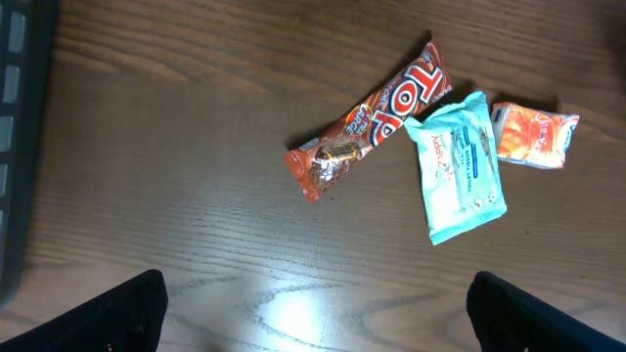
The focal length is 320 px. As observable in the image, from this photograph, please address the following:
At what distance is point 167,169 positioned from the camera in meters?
0.293

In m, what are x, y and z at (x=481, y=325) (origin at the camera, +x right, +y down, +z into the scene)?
(0.046, 0.041, 0.088)

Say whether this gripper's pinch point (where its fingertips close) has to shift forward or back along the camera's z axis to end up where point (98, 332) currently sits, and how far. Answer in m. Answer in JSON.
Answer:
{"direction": "back", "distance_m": 0.027}

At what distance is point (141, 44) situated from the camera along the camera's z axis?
0.906ft

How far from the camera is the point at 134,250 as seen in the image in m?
0.300

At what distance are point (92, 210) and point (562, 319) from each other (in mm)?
343

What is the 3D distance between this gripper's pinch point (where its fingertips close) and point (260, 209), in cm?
21.8

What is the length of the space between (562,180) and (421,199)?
0.158m

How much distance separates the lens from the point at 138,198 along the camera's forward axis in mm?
294

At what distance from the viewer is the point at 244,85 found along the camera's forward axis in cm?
28.9

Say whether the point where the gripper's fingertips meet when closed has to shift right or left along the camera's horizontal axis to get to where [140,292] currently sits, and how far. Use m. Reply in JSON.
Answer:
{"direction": "left", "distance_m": 0.045}

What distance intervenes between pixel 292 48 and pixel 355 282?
0.778 ft

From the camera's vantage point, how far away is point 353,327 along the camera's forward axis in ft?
1.098

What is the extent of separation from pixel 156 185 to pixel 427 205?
25.4 centimetres

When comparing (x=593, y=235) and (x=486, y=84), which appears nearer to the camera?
(x=486, y=84)

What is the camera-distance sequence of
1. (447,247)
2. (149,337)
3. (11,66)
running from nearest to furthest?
(149,337), (11,66), (447,247)

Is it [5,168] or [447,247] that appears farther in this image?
[447,247]

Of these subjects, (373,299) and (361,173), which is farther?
(373,299)

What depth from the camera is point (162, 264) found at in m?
0.305

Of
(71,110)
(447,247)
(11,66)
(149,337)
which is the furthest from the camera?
(447,247)

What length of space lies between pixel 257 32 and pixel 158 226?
202 mm

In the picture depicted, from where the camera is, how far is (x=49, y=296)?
29.9cm

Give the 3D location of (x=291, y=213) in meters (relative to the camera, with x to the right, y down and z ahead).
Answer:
(-0.023, 0.036, 0.311)

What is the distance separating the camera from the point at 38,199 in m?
0.286

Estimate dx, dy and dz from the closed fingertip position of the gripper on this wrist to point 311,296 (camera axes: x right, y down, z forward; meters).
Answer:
(-0.003, 0.089, 0.230)

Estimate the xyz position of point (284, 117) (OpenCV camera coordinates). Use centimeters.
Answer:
(-2.9, -5.5, 29.7)

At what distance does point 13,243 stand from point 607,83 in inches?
23.10
